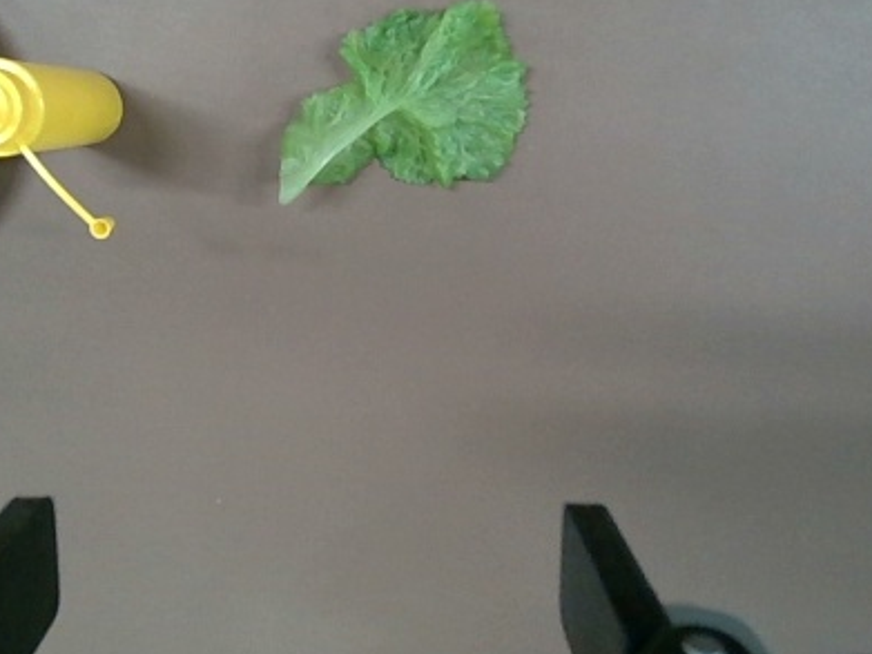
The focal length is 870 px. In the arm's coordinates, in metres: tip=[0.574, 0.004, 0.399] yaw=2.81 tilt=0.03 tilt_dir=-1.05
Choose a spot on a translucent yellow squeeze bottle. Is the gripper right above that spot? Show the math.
Translucent yellow squeeze bottle: pixel (7, 106)
Spot straight below the gripper: (363, 239)
Error right in the picture ≈ -0.161 m
Error up in the picture ≈ 0.085 m
Picture right, in the arm's axes = (cos(yaw), sin(yaw)) = (cos(2.81), sin(2.81)) = (-0.946, 0.326)
Picture up, in the arm's axes = (-sin(yaw), cos(yaw)) = (-0.326, -0.946)
Move = error right · picture right + error up · picture up = -0.161 · (-0.946, 0.326) + 0.085 · (-0.326, -0.946) = (0.125, -0.133) m
Target = tip + move = (0.574, 0.004) + (0.125, -0.133) = (0.699, -0.129) m
Distance to move = √(0.125² + (-0.133)²) = 0.183 m
Lined up (within 0.02 m)? 0.183 ≥ 0.02, so no
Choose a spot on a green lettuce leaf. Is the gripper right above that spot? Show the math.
Green lettuce leaf: pixel (429, 106)
Spot straight below the gripper: (363, 239)
Error right in the picture ≈ 0.042 m
Error up in the picture ≈ 0.085 m
Picture right, in the arm's axes = (cos(yaw), sin(yaw)) = (cos(2.81), sin(2.81)) = (-0.946, 0.326)
Picture up, in the arm's axes = (-sin(yaw), cos(yaw)) = (-0.326, -0.946)
Move = error right · picture right + error up · picture up = 0.042 · (-0.946, 0.326) + 0.085 · (-0.326, -0.946) = (-0.067, -0.067) m
Target = tip + move = (0.574, 0.004) + (-0.067, -0.067) = (0.507, -0.063) m
Distance to move = √((-0.067)² + (-0.067)²) = 0.095 m
Lined up (within 0.02 m)? 0.095 ≥ 0.02, so no
